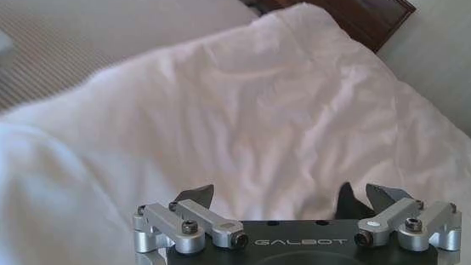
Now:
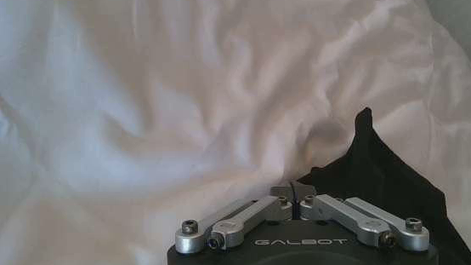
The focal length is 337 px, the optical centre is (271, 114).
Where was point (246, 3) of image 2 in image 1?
[243, 119]
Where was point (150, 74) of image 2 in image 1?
[194, 187]
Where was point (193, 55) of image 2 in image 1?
[216, 167]
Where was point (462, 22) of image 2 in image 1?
[428, 70]
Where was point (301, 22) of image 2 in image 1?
[283, 120]
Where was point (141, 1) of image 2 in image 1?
[182, 141]
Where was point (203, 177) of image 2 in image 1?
hidden
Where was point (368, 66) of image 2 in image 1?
[341, 142]
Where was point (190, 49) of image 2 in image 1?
[214, 164]
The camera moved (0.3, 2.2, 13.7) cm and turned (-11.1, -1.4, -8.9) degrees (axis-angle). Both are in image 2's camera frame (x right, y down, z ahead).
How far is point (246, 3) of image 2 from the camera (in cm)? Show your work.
Same point in image 1: (243, 119)
Lens distortion: small
Corrected for the turn = (243, 119) rotated by (11.1, 1.4, 8.9) degrees = (256, 50)
Disparity in y = 50 - 3 = 47 px
Pixels from centre = 50 - 114 = -64 px
Depth = (focal length * move down - pixels from centre * move ahead) / disparity = (337 * 2.2 - (-64) * 13.7) / 47 = (741.4 - (-876.8)) / 47 = 1618.2 / 47 = 34.4 cm
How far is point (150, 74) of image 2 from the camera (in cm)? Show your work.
Same point in image 1: (194, 187)
Lens distortion: small
Corrected for the turn = (194, 187) rotated by (11.1, 1.4, 8.9) degrees = (199, 109)
Disparity in x = 199 - 150 = 49 px
Pixels from centre = 199 - 271 = -72 px
Depth = (focal length * move right - pixels from centre * move ahead) / disparity = (337 * 0.3 - (-72) * 13.7) / 49 = (101.1 - (-986.4)) / 49 = 1087.5 / 49 = 22.2 cm
